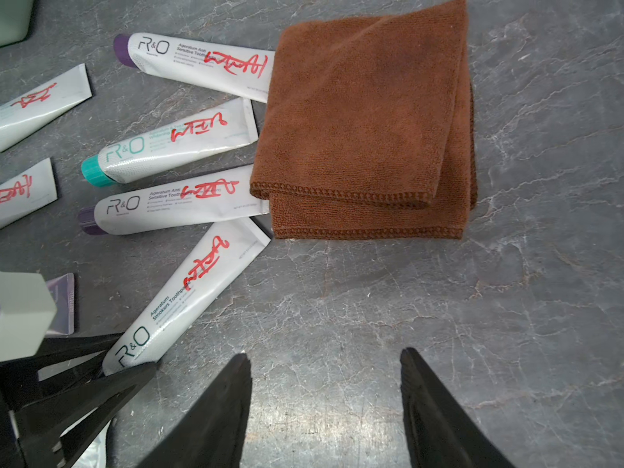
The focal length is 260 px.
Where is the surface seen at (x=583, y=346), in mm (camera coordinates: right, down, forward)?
(174, 67, 161)

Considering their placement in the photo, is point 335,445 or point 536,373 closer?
point 536,373

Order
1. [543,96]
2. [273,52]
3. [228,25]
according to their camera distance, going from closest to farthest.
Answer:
[543,96], [273,52], [228,25]

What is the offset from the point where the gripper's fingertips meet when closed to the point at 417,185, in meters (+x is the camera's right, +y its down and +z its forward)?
(0.061, -0.077, 0.064)

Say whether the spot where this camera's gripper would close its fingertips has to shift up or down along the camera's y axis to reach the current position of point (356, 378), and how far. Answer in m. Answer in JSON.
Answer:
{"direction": "down", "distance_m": 0.050}

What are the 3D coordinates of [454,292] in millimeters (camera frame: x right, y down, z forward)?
(102, 39, 184)

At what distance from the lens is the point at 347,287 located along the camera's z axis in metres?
0.20

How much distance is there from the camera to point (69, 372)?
0.22m

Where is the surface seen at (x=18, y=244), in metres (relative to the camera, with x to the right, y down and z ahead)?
(-0.314, 0.011, 0.295)

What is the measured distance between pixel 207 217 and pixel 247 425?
0.570 ft

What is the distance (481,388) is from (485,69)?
8.64 inches

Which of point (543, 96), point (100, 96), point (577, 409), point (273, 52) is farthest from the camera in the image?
point (100, 96)

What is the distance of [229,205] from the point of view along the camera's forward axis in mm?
226

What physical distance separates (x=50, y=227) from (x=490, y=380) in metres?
0.42

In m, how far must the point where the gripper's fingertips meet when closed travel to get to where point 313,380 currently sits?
0.12

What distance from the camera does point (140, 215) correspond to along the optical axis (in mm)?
229

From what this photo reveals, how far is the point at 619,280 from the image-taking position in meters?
0.16

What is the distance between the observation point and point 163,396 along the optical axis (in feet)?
0.75

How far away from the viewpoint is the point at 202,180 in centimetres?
23.1

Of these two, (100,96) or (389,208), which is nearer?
(389,208)

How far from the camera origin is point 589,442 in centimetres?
15.5

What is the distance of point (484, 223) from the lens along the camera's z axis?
184mm

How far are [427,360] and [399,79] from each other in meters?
0.19

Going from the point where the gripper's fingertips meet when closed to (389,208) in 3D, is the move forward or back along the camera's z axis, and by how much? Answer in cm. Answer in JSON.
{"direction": "forward", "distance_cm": 8.5}

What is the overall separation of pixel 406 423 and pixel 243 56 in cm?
27.4

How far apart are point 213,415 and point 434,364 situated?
6.55 inches

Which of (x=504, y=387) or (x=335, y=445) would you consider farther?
(x=335, y=445)
